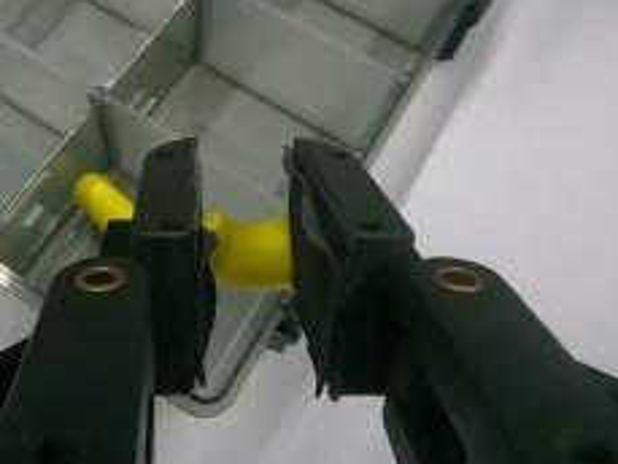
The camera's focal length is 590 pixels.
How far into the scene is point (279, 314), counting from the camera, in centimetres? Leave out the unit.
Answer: 13.4
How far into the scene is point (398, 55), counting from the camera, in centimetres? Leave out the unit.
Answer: 21.4
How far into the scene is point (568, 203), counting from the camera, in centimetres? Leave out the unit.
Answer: 20.9
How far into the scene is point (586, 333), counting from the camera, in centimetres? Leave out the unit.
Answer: 19.5
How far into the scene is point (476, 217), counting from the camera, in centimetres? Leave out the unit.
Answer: 20.0
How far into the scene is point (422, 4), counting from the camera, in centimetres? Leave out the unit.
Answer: 19.8
